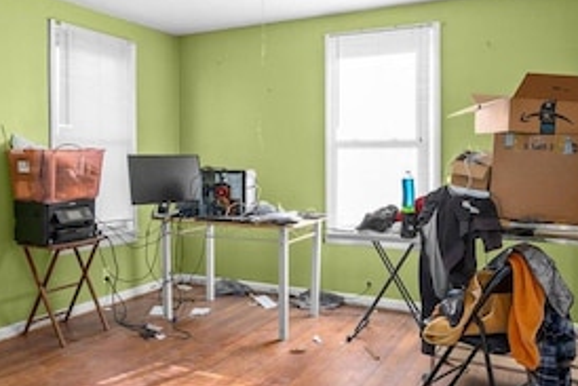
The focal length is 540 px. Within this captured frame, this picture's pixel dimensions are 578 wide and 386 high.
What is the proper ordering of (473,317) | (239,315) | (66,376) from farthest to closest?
(239,315) → (66,376) → (473,317)

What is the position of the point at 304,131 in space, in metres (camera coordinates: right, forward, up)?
(0.13, 4.94, 0.57)

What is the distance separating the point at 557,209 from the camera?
9.02ft

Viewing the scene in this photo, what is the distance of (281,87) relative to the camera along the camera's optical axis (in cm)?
499

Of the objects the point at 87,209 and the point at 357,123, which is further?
the point at 357,123

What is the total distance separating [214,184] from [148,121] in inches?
49.7

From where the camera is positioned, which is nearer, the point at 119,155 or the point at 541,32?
the point at 541,32

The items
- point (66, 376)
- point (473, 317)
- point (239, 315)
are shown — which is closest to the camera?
point (473, 317)

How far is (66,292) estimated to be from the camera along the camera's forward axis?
431 centimetres

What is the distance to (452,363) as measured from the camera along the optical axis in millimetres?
3427

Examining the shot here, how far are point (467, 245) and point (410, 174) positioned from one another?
1.91 meters

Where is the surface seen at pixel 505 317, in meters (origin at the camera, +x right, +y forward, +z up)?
(1.01, 2.65, -0.58)

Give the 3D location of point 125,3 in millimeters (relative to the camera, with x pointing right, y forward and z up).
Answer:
(-1342, 4259, 1555)

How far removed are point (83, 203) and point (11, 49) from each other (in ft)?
4.06

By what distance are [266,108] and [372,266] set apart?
1.74 meters

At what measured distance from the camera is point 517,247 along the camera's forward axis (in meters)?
2.49

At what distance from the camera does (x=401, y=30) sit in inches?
178

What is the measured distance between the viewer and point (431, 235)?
292 cm

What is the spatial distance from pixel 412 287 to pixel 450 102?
1.55m

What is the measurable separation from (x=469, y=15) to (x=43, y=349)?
13.0 feet

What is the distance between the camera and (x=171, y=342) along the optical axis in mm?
3785

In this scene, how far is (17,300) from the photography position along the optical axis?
3.91m
